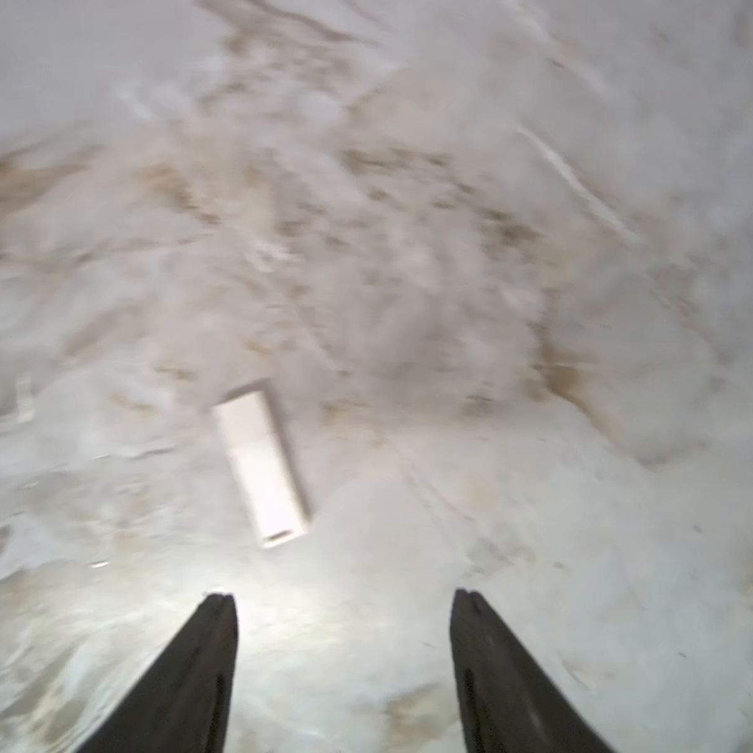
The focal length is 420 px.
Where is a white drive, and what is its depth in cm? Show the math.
Location: (262, 465)
Opposite edges: (237, 397), (286, 540)
Size in the image = sqrt((286 - 237)^2 + (540 - 397)^2) = 151 px
Real size ≈ 5.7 cm
Depth = focal length * real size / size in the image = 420 * 5.7 / 151 = 15.9 cm
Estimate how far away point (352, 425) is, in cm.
17.4
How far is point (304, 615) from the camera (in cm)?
17.4
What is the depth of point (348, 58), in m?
0.171
